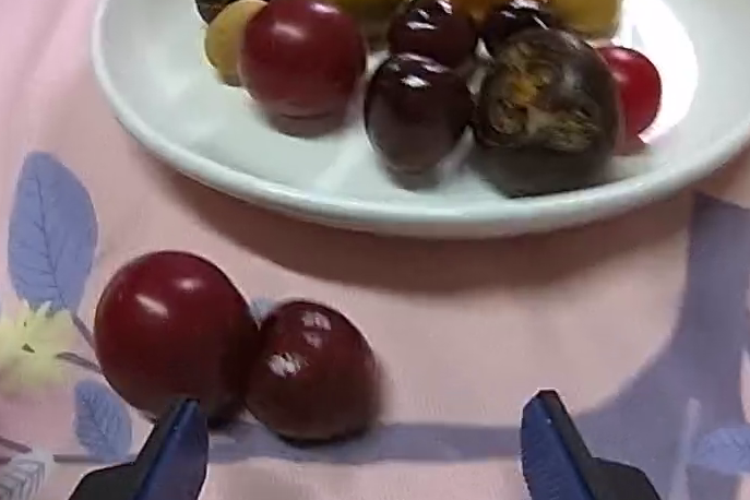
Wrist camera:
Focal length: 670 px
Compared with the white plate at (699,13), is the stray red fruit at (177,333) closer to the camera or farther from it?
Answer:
Closer.
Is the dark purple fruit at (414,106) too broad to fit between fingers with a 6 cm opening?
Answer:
No.
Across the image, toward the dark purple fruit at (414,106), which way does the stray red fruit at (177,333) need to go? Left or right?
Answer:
Right.
